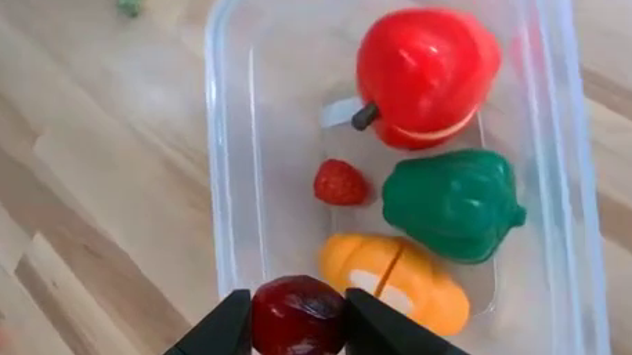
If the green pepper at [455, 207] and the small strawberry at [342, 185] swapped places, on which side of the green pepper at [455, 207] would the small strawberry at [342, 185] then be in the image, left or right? right
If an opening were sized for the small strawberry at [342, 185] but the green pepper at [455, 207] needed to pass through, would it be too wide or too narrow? too narrow
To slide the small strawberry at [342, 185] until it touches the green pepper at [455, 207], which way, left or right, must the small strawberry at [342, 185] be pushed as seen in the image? right
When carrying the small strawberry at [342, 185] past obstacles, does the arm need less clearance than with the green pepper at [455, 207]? yes
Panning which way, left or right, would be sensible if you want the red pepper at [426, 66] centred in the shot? right
